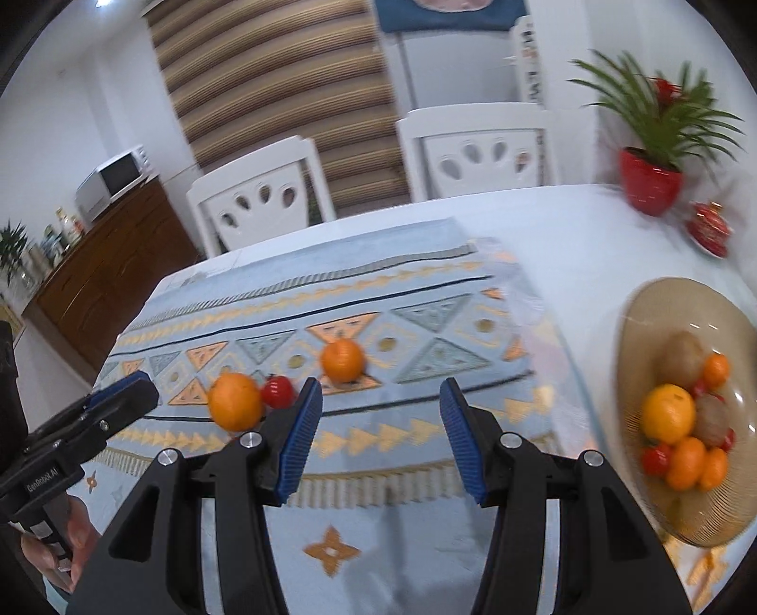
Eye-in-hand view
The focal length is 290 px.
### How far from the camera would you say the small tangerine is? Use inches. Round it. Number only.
10

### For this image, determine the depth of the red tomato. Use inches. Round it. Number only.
10

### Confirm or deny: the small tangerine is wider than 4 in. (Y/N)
N.

